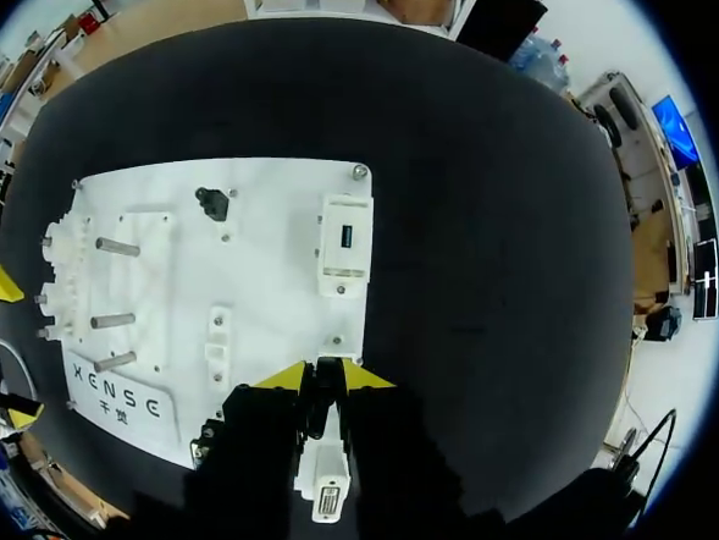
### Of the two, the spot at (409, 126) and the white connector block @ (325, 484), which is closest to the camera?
The nearer one is the white connector block @ (325, 484).

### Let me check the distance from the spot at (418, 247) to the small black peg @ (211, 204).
roughly 13.5 cm

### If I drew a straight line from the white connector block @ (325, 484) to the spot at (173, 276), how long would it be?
It comes to 16.1 cm.

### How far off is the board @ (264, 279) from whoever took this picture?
Its depth is about 15.5 cm.

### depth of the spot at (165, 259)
The depth is 14.3 cm.

